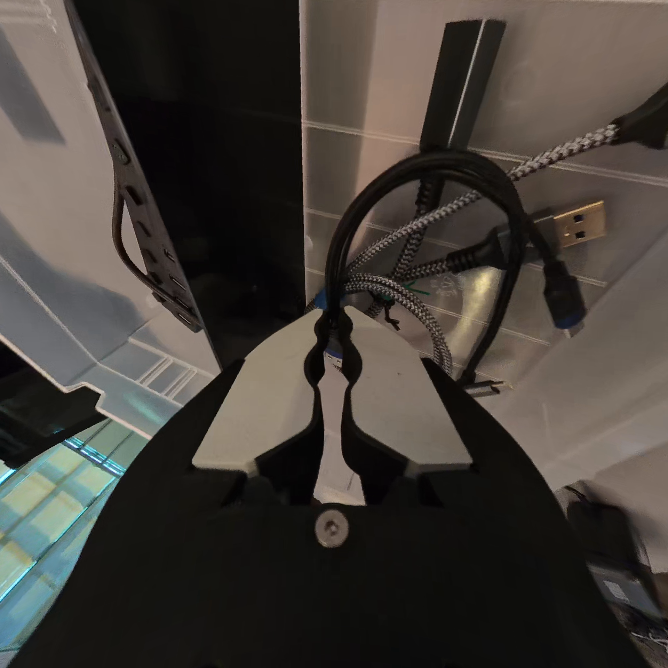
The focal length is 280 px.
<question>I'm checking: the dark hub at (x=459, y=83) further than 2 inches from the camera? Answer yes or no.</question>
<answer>yes</answer>
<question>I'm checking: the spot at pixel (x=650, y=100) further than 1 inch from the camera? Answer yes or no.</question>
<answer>yes</answer>
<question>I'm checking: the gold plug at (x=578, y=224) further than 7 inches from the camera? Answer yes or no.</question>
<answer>no</answer>
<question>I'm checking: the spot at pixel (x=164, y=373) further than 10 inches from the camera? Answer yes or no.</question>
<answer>no</answer>
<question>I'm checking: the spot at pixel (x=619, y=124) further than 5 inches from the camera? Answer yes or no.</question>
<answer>no</answer>
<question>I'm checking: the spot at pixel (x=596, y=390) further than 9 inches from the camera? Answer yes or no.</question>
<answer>no</answer>
